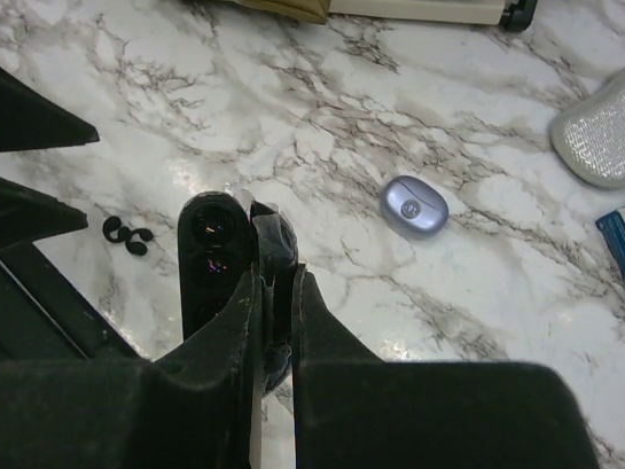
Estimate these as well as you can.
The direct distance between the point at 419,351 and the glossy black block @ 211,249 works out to 29.0 centimeters.
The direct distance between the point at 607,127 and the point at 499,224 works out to 14.2 centimeters.
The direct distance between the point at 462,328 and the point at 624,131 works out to 24.7 centimeters.
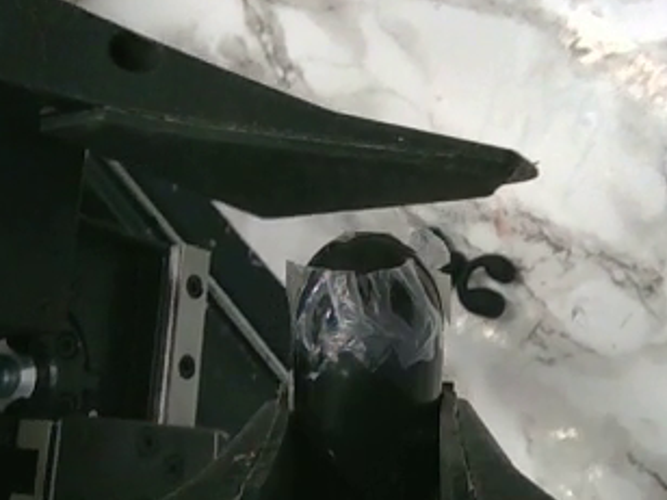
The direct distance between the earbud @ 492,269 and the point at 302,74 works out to 14.4 centimeters.
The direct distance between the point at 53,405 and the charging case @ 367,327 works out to 9.1 centimeters.
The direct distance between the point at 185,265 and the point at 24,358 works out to 4.6 centimeters.
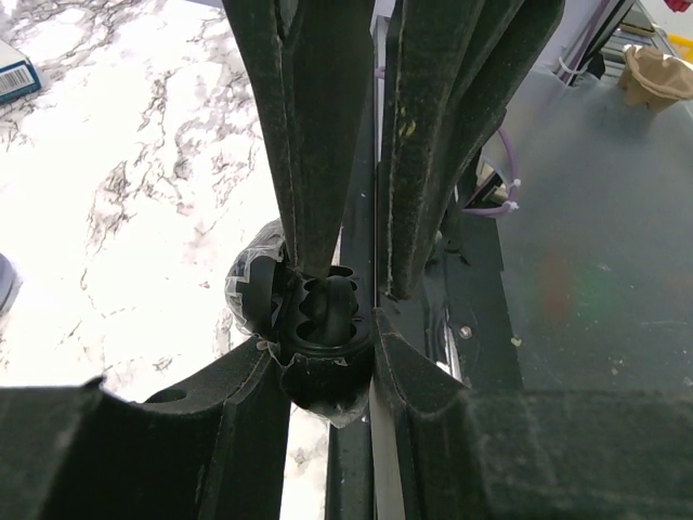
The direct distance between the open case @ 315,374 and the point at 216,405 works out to 3.1 centimeters.
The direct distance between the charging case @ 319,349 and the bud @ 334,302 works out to 1.4 centimeters.
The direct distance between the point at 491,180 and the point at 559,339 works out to 19.2 centimeters.
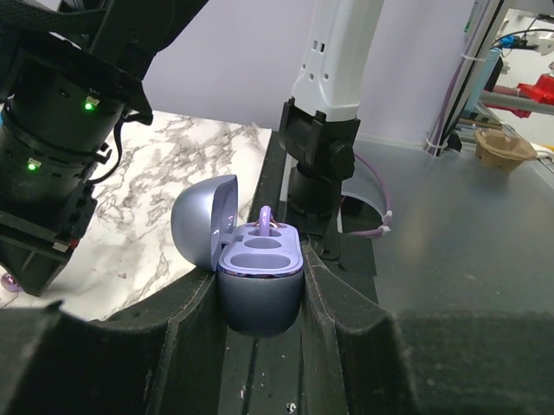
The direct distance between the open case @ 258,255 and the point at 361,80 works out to 29.8 centimeters.
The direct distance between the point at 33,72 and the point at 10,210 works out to 9.6 centimeters.
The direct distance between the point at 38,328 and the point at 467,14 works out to 71.9 centimeters.
